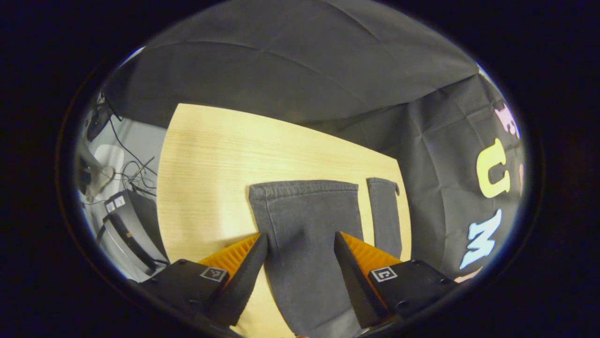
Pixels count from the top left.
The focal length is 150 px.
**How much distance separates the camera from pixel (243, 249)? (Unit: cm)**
about 10 centimetres

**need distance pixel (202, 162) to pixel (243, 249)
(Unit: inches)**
about 5 inches

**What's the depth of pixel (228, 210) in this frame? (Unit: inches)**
about 6 inches

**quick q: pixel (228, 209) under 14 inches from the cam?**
yes

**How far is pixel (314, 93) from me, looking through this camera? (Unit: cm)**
about 76 centimetres

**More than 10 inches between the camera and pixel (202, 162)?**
no

